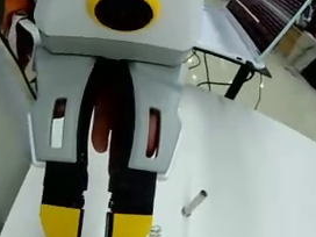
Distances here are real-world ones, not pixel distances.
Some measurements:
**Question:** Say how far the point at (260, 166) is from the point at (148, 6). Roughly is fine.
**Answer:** 485 millimetres

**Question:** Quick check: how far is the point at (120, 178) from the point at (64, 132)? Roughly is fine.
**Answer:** 36 millimetres

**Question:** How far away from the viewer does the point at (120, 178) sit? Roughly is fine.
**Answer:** 117 millimetres

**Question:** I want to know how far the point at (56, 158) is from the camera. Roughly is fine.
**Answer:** 111 millimetres

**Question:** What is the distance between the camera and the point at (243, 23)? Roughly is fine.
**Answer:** 590 millimetres

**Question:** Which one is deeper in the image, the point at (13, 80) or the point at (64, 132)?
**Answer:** the point at (13, 80)

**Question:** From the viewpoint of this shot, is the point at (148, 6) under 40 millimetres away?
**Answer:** no

